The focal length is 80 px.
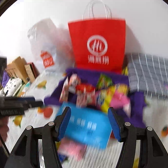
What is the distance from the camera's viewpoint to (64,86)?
31.9 cm

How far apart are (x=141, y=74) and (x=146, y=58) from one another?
128mm

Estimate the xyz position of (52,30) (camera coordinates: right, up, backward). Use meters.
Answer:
(-0.152, 0.257, -0.294)

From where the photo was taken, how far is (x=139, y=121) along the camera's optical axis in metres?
0.165

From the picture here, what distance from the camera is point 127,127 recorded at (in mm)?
61

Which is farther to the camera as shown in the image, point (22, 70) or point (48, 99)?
point (22, 70)

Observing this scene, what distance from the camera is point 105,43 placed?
0.901ft

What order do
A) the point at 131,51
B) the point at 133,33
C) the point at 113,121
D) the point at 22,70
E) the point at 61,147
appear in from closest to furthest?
the point at 113,121 → the point at 61,147 → the point at 133,33 → the point at 131,51 → the point at 22,70

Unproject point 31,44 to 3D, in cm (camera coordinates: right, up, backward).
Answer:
(-28.7, 21.5, -31.7)

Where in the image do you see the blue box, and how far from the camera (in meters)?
(86,126), 0.169 meters

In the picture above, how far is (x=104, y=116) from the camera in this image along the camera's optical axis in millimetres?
182

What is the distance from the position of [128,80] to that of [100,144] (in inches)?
10.72

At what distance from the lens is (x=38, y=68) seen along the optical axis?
72.5cm

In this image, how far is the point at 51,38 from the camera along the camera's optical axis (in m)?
0.298

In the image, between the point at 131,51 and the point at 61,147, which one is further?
the point at 131,51

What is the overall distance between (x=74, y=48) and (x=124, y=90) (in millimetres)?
274

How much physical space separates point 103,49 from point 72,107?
0.814 ft
